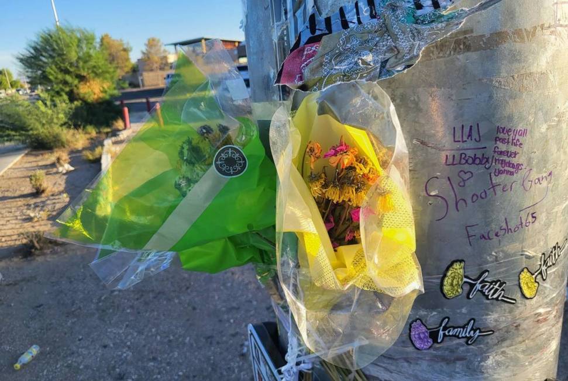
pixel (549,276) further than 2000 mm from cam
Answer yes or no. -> no
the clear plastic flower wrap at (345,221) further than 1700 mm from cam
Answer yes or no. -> no
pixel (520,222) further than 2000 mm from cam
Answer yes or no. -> no
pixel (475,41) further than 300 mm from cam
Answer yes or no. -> yes
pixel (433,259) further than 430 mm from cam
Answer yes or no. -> yes
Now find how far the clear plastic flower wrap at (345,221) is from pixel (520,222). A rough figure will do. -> 27 cm
